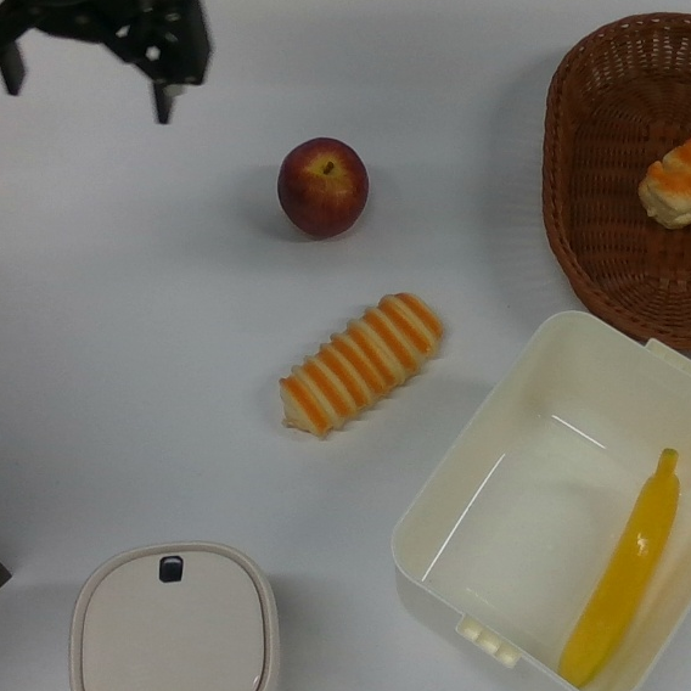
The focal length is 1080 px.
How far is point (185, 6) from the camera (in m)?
0.574
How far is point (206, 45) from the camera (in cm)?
61.9
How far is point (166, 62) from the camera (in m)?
0.619
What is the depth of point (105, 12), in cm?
58.1
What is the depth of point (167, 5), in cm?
56.9
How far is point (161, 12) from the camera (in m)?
0.584
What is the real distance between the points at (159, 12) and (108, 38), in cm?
3.2
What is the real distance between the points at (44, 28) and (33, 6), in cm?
2.6
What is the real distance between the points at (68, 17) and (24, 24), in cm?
2.5
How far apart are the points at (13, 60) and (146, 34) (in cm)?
9.6
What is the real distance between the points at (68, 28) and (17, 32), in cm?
2.8
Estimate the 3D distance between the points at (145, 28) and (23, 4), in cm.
6.7
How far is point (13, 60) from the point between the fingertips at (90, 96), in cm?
4.8
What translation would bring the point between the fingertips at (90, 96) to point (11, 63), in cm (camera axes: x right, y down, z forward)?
-4.1, -1.4, -2.2
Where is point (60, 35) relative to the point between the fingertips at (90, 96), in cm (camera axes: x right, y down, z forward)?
-0.1, -1.7, -6.3
